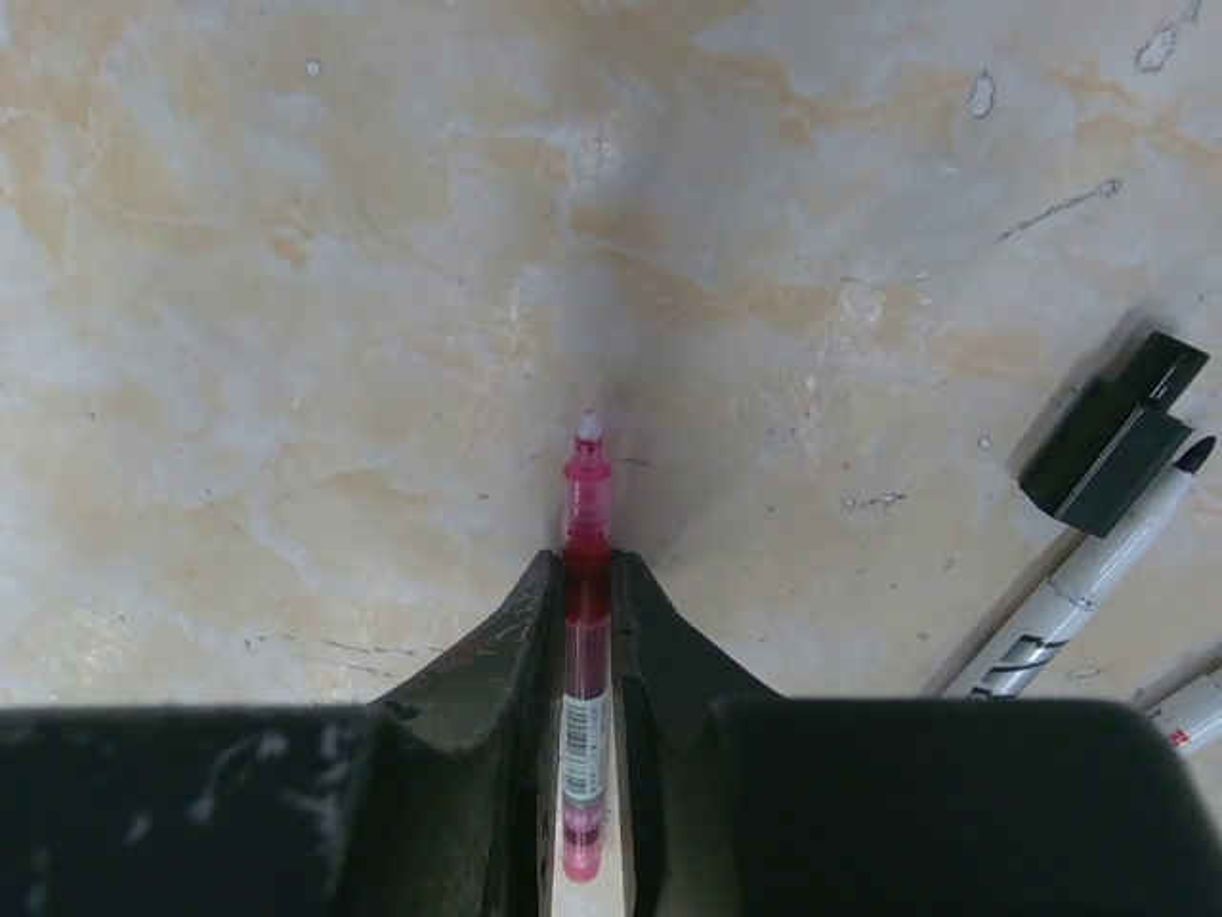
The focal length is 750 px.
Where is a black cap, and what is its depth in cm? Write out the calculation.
Position in the image: (1117, 438)
Opposite edges: (1056, 518), (1187, 347)
Span in pixels = √((1187 - 1056)² + (518 - 347)²) = 215 px
Actual span ≈ 3.3 cm
Depth = focal length · actual span / span in pixels = 750 · 3.3 / 215 = 11.5 cm
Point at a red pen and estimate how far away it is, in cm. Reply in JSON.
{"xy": [587, 472], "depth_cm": 13.6}
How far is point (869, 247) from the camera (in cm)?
12.2
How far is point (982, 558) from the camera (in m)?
0.144
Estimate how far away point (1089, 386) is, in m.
0.128
